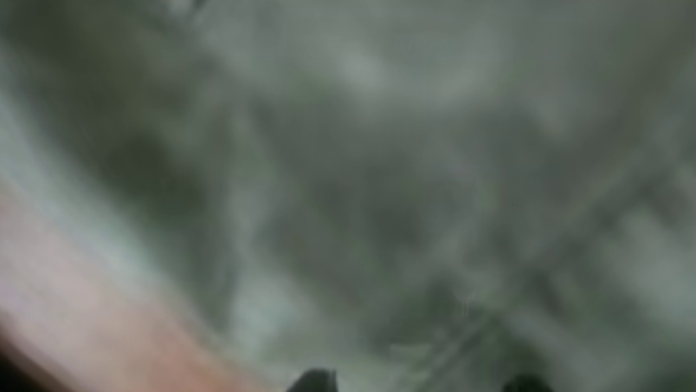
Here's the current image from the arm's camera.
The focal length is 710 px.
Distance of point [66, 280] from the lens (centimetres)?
27.4 cm
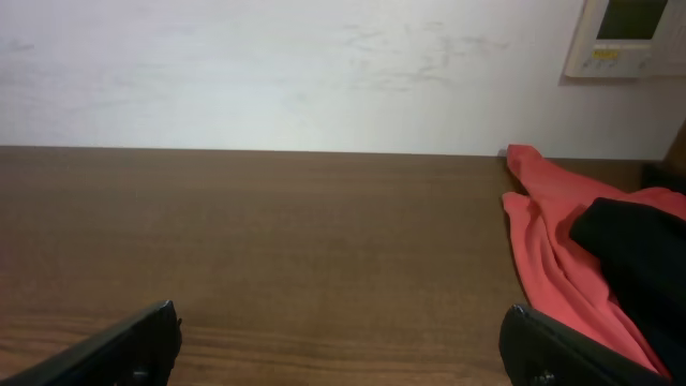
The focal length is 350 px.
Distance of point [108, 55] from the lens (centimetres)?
56.0 cm
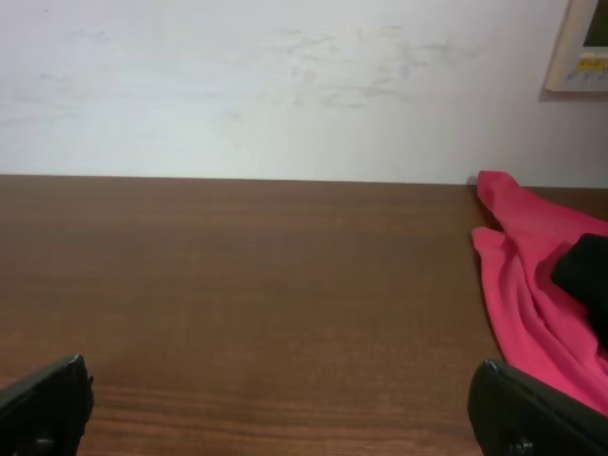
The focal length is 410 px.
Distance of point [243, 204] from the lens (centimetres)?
55.3 cm
